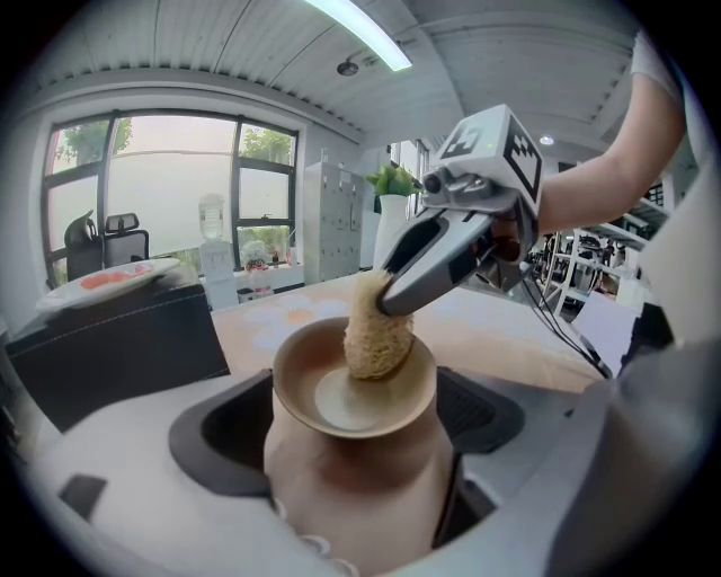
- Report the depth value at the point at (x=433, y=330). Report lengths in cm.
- Roughly 24.4 centimetres
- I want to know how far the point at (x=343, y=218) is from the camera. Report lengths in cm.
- Roughly 241.4 centimetres
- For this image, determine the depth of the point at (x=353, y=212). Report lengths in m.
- Roughly 2.528 metres
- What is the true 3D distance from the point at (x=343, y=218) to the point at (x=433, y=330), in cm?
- Roughly 245.9 centimetres
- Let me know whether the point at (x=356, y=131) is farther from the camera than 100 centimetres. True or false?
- True
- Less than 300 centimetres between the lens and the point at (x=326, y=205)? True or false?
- True
